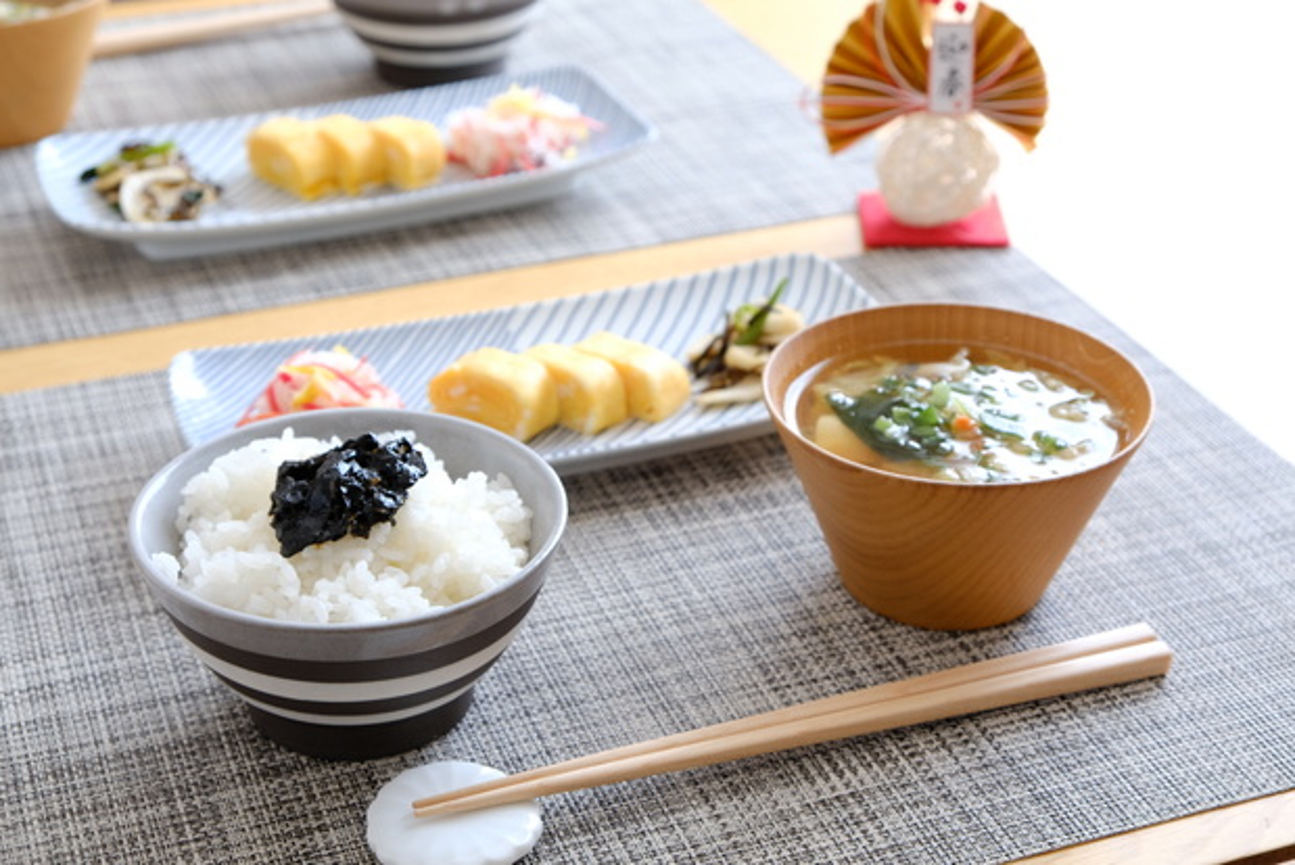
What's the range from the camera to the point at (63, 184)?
966 mm
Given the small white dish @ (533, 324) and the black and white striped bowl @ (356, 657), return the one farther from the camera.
the small white dish
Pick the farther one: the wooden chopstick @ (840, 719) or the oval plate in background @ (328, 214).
the oval plate in background
